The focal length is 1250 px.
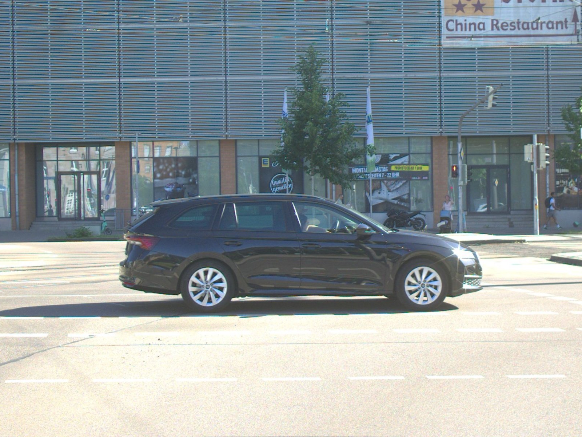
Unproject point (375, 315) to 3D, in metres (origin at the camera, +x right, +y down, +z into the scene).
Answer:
(1.03, 1.17, 15.14)

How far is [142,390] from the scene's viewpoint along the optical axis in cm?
977

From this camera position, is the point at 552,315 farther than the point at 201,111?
No

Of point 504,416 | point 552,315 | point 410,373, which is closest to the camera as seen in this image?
point 504,416

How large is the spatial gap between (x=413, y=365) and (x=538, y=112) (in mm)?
52504

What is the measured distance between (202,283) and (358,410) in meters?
6.61

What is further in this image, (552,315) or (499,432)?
(552,315)

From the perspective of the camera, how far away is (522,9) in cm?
6195

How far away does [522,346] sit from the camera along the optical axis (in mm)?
12553

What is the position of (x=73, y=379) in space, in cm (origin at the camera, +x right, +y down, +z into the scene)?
(-178, 131, 1017)

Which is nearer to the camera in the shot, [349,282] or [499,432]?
[499,432]

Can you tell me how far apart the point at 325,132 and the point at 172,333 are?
40295 millimetres

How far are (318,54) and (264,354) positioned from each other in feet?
169

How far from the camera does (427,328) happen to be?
13909 millimetres

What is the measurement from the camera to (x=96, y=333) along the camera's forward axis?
13.3 m

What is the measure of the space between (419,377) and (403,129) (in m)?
52.2

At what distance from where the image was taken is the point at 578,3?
203 ft

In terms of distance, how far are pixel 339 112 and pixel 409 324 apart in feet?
132

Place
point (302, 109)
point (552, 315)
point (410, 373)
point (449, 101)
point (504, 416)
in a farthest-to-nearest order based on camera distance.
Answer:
point (449, 101) → point (302, 109) → point (552, 315) → point (410, 373) → point (504, 416)

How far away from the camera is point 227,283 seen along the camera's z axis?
15334mm

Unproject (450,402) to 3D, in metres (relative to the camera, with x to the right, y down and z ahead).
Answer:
(1.19, 1.36, 9.30)

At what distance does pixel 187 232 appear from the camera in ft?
50.2

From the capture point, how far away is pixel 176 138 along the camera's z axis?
62.7m
